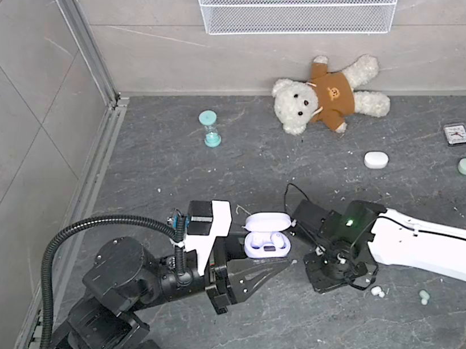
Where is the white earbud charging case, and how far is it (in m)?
(373, 159), 1.064 m
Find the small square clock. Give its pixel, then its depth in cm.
(456, 134), 111.1 cm
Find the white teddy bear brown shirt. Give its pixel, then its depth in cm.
(328, 97), 112.6 cm
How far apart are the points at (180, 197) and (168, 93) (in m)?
0.38
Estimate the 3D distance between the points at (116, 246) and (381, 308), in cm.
58.7
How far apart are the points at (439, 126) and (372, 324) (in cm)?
57.4
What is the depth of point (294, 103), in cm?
109.1
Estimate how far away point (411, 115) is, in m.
1.19
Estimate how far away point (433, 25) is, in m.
1.09
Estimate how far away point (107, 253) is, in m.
0.46
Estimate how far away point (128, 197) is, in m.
1.02
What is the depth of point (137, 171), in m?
1.06
